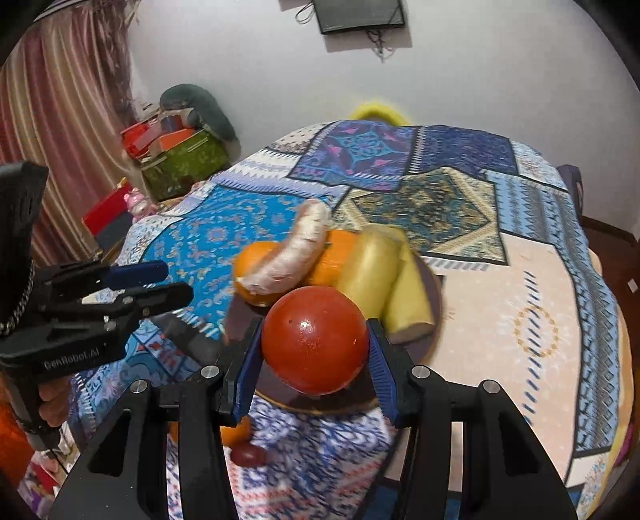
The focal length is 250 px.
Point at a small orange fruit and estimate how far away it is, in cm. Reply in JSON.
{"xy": [325, 271], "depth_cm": 19.1}
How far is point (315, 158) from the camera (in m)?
0.433
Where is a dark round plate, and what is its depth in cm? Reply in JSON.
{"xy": [359, 396], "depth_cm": 14.7}
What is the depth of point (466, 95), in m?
0.774
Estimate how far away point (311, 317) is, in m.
0.093
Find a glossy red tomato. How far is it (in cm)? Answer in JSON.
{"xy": [314, 331], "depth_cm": 9.0}
